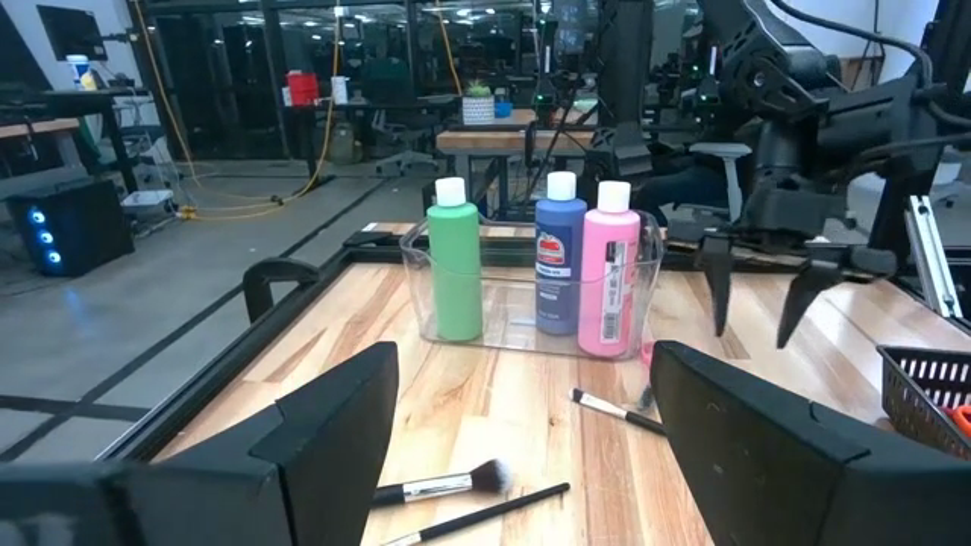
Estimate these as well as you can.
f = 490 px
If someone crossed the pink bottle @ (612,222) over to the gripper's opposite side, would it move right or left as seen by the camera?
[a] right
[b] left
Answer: [b]
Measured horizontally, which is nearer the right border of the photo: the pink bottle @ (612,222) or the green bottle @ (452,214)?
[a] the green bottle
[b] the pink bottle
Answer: [b]
